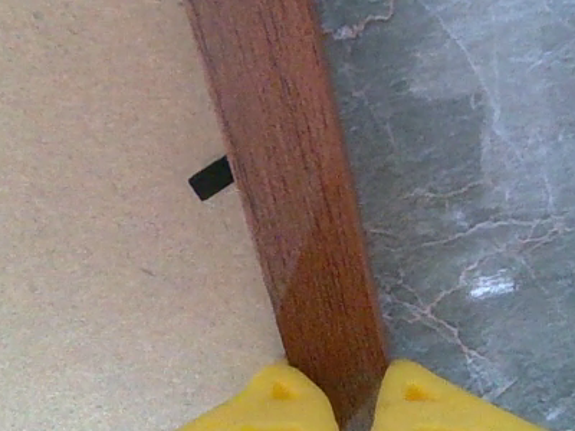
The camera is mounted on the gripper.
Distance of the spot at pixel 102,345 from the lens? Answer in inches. About 4.5 inches.
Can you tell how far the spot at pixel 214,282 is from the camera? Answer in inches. About 4.1 inches.
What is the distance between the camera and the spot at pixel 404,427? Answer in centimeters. About 7.0 centimeters.
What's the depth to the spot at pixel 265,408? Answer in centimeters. About 7.8 centimeters.
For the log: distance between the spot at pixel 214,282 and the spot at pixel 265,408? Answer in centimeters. About 3.2 centimeters.
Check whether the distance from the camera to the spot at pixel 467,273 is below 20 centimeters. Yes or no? Yes.
